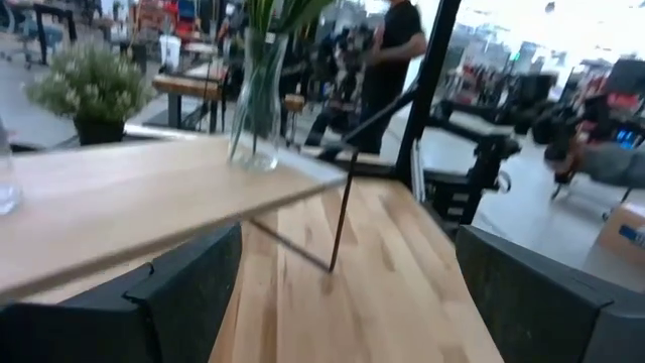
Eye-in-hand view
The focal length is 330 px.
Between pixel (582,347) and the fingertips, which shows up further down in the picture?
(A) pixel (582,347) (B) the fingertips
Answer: (A)
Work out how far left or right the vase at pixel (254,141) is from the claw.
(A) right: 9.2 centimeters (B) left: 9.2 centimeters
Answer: (B)
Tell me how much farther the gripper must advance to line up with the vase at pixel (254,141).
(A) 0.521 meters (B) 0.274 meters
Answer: (B)
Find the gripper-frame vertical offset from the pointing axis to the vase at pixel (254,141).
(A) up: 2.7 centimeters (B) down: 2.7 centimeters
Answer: (B)
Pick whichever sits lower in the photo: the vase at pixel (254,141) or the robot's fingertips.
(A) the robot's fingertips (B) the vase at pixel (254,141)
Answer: (A)
